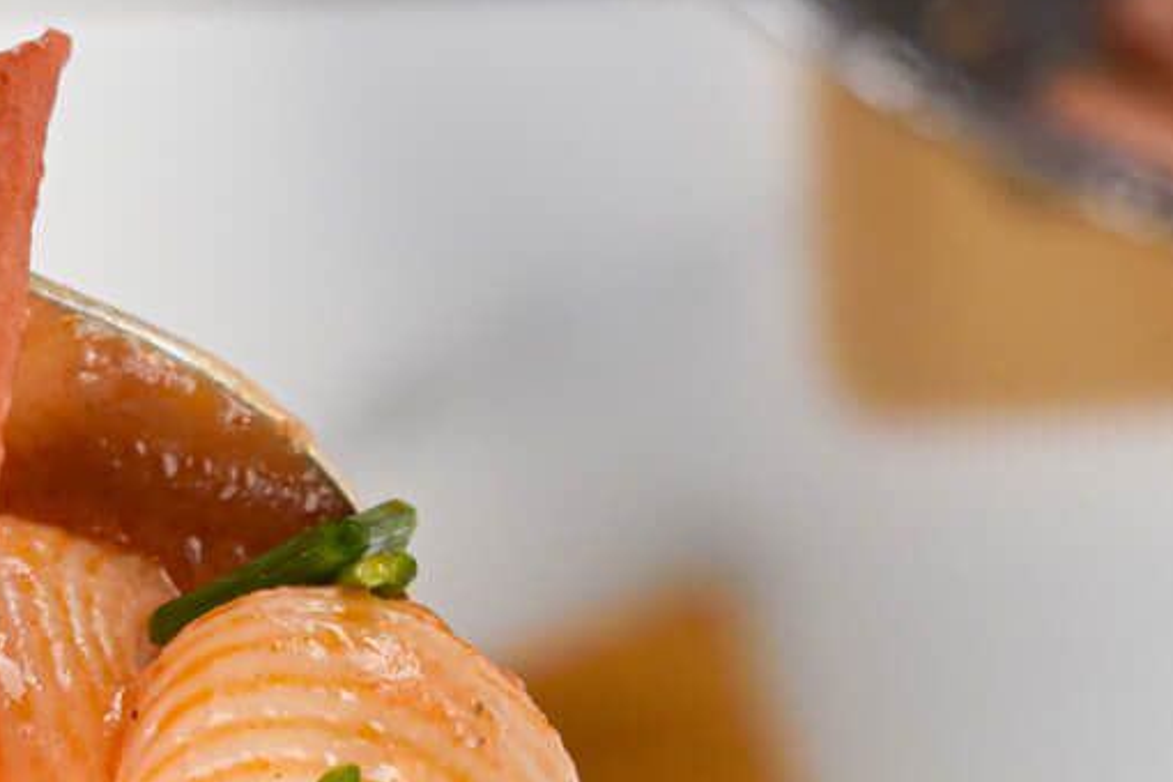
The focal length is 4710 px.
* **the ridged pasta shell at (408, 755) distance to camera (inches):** 8.1
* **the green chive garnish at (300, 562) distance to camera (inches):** 8.4
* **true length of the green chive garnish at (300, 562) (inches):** 0.5
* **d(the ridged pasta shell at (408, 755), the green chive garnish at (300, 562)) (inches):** 0.5
